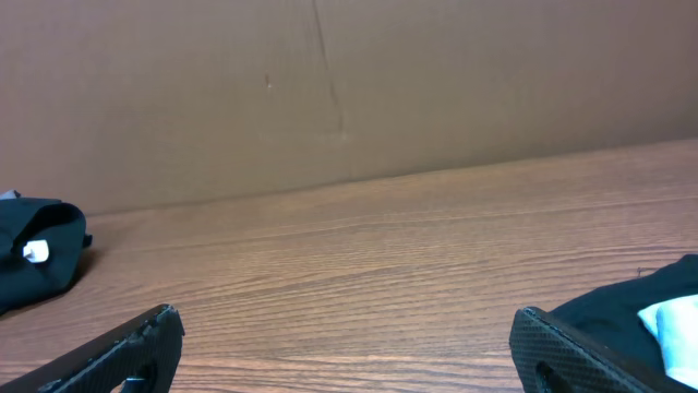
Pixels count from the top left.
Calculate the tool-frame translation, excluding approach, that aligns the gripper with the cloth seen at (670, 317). 23.3 cm right; 11.4 cm down.
